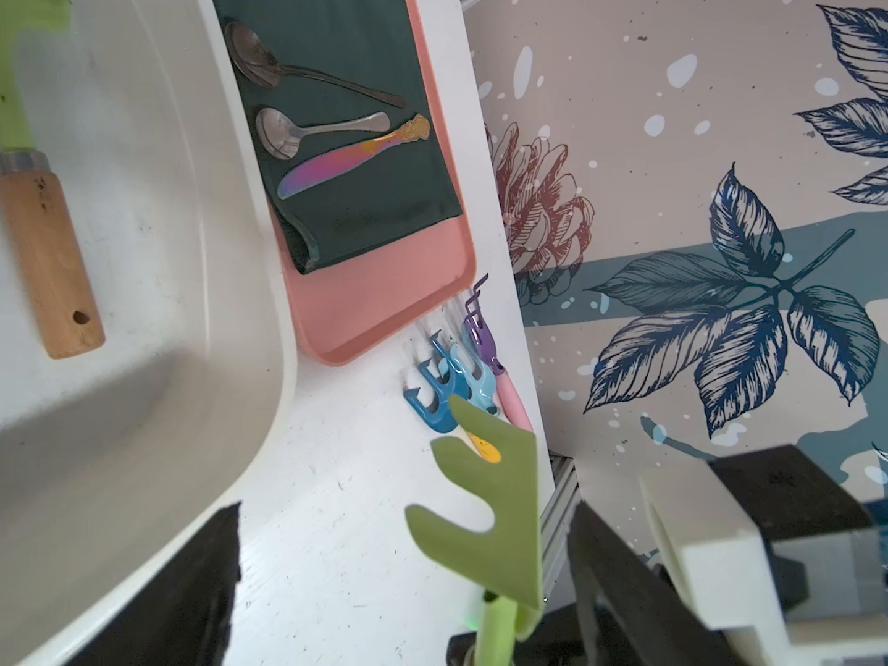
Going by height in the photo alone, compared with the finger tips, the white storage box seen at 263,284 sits higher.
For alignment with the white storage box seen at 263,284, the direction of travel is left.
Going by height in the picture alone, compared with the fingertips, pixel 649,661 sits lower.
